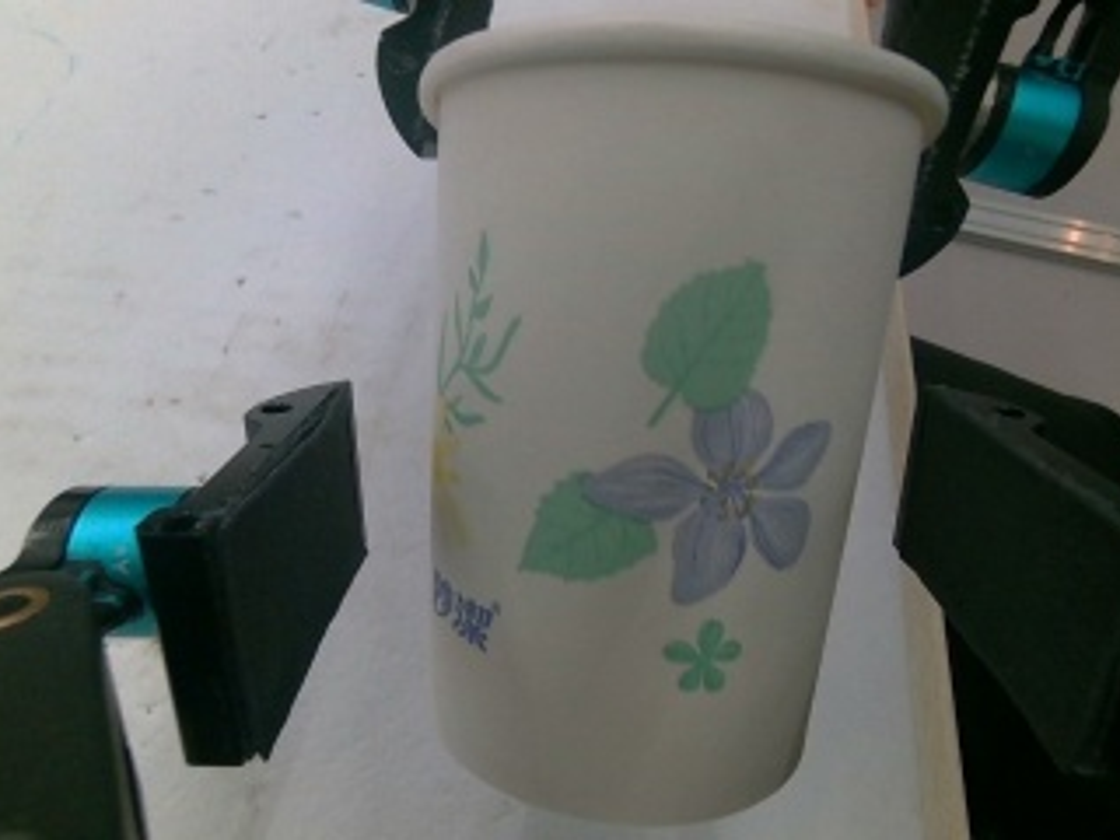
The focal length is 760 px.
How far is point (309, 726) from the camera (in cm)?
16.7
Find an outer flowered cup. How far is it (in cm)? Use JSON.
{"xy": [680, 159], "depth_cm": 7.0}
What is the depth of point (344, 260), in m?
0.24
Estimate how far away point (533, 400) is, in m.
0.08
